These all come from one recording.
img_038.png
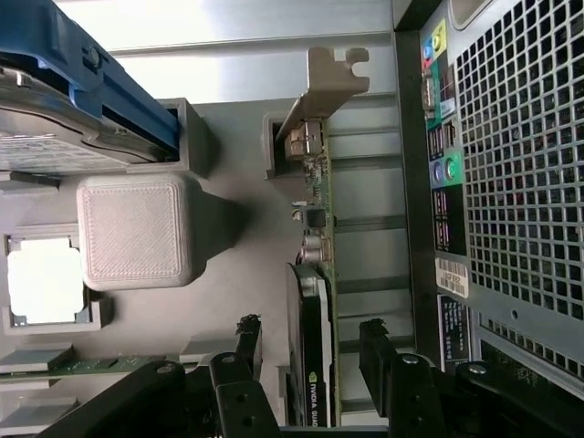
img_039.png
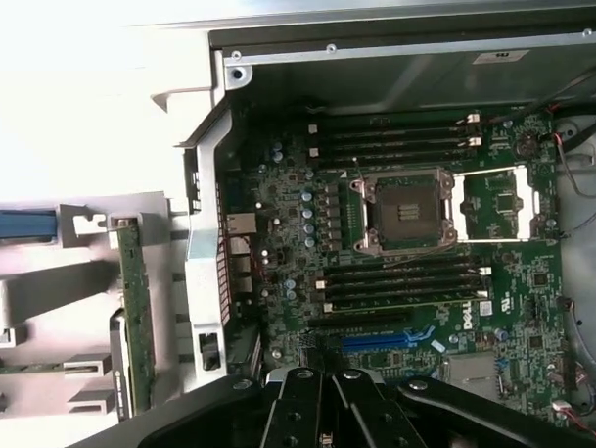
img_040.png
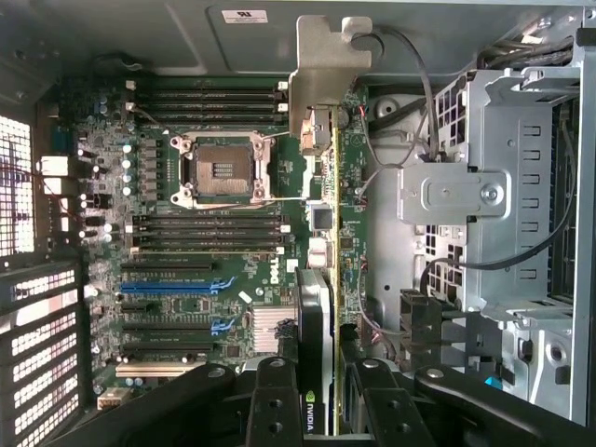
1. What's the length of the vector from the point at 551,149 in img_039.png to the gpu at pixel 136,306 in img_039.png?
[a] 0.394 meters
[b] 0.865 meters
a
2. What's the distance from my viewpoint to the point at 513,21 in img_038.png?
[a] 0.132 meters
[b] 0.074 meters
a
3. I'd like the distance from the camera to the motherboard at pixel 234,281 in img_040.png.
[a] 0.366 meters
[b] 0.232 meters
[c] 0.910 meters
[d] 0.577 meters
a
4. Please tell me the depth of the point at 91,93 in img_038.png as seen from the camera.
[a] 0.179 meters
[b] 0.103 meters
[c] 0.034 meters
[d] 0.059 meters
b
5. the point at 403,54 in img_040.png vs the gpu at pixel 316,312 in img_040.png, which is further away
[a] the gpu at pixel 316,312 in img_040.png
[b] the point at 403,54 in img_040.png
b
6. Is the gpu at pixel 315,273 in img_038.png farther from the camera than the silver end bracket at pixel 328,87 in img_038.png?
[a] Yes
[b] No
a
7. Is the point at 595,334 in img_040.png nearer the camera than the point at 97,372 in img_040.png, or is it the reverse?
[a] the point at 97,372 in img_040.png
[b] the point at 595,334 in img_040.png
b
